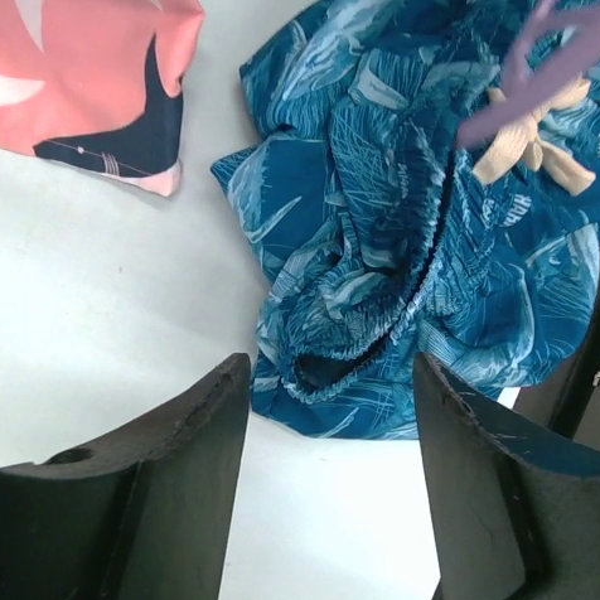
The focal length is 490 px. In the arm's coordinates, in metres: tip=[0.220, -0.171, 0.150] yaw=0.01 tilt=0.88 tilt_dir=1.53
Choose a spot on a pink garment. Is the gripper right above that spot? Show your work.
Pink garment: pixel (64, 81)
Spot straight below the gripper: (325, 346)
Error right in the image ≈ -0.138 m
Error up in the image ≈ 0.139 m
Image right, in the arm's axes = (cos(yaw), sin(yaw)) = (cos(0.01), sin(0.01)) = (1.000, 0.010)
Image up, in the arm's axes = (-sin(yaw), cos(yaw)) = (-0.010, 1.000)
Move = error right × image right + error up × image up = -0.138 × (1.000, 0.010) + 0.139 × (-0.010, 1.000) = (-0.139, 0.138) m
Target = tip + move = (0.220, -0.171) + (-0.139, 0.138) = (0.081, -0.033) m
Distance to move = √((-0.139)² + 0.138²) = 0.196 m
Lined up (within 0.02 m)? 0.196 ≥ 0.02, so no
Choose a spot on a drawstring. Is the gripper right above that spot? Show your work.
Drawstring: pixel (518, 141)
Spot straight below the gripper: (325, 346)
Error right in the image ≈ 0.085 m
Error up in the image ≈ 0.088 m
Image right, in the arm's axes = (cos(yaw), sin(yaw)) = (cos(0.01), sin(0.01)) = (1.000, 0.010)
Image up, in the arm's axes = (-sin(yaw), cos(yaw)) = (-0.010, 1.000)
Move = error right × image right + error up × image up = 0.085 × (1.000, 0.010) + 0.088 × (-0.010, 1.000) = (0.084, 0.089) m
Target = tip + move = (0.220, -0.171) + (0.084, 0.089) = (0.304, -0.082) m
Distance to move = √(0.084² + 0.089²) = 0.122 m
Lined up (within 0.02 m)? 0.122 ≥ 0.02, so no
